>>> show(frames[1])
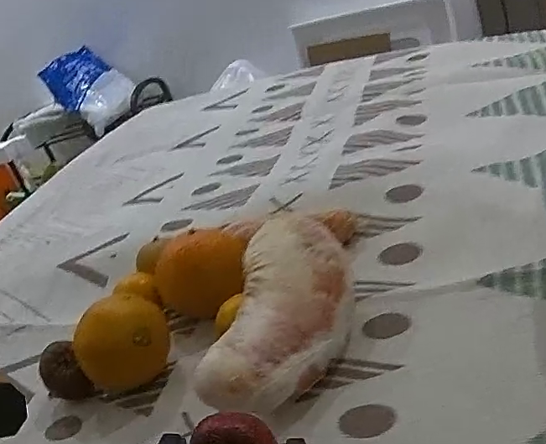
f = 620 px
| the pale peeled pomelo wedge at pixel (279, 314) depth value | 0.213 m |
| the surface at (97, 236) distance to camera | 0.369 m |
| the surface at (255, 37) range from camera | 1.805 m |
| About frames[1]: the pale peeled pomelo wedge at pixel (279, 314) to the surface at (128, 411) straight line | 0.074 m |
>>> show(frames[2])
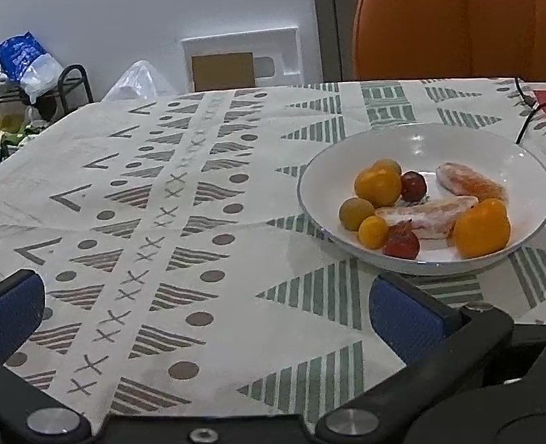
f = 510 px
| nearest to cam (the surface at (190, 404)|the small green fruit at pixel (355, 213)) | the surface at (190, 404) |
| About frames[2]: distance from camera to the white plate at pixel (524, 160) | 0.391 m |
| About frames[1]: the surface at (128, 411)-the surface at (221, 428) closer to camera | the surface at (221, 428) |
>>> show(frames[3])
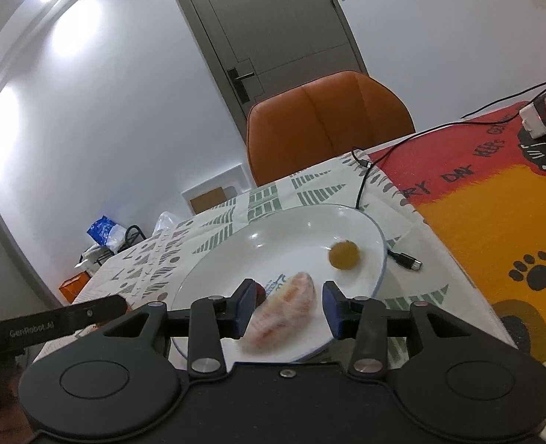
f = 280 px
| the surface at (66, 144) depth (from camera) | 1.589 m |
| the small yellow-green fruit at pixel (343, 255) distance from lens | 0.226 m |
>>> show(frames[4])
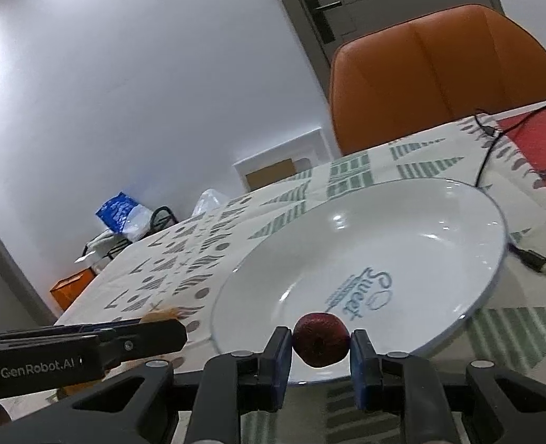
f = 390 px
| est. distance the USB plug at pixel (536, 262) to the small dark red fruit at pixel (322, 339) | 0.161 m |
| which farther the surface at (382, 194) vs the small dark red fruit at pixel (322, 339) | the surface at (382, 194) |
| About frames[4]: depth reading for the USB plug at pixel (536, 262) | 0.199 m |
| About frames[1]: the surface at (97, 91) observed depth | 1.865 m |
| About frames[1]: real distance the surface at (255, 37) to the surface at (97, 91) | 0.512 m |
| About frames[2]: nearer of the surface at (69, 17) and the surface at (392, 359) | the surface at (392, 359) |
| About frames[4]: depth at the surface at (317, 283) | 0.300 m |
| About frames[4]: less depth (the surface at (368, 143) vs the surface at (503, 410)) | the surface at (503, 410) |
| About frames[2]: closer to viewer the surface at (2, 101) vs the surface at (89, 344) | the surface at (89, 344) |
